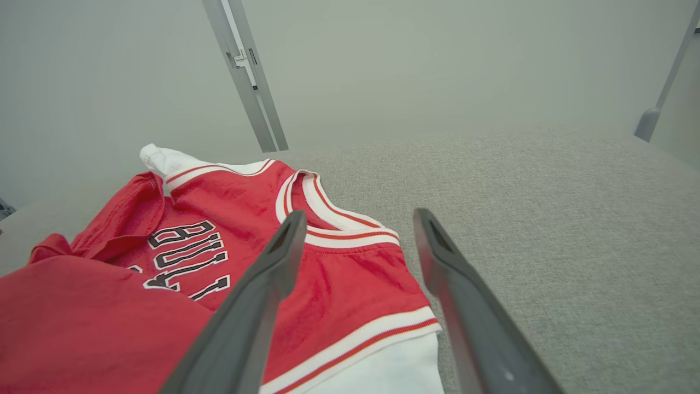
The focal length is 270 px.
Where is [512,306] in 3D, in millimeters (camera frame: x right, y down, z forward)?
(107, 72, 176)

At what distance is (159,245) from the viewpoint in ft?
0.874

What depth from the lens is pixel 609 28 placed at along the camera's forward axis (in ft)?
1.814

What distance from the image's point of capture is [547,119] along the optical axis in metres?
0.681

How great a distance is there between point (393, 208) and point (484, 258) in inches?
3.65

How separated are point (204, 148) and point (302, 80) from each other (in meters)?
0.360

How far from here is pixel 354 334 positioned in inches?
6.54

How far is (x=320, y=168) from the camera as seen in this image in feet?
1.194

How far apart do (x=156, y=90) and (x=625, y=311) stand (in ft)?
3.050

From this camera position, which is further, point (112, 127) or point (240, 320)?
point (112, 127)

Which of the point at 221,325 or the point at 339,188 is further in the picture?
the point at 339,188

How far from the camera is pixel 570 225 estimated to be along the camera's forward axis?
0.221 meters

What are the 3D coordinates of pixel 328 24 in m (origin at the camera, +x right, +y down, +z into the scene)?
(-0.046, -0.382, 0.592)

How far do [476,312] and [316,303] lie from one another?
0.142m

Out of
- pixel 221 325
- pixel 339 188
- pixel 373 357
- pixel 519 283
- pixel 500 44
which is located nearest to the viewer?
pixel 221 325

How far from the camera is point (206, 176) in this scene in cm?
31.6

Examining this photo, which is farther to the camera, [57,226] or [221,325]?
[57,226]

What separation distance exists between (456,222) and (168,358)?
0.772 feet

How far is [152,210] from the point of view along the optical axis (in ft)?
0.976

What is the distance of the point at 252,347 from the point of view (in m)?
0.062

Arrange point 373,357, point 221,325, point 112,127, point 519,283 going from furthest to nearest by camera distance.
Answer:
point 112,127
point 519,283
point 373,357
point 221,325

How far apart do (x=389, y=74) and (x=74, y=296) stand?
656 millimetres

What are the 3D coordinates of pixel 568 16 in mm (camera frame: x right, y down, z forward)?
(466, -384, 548)
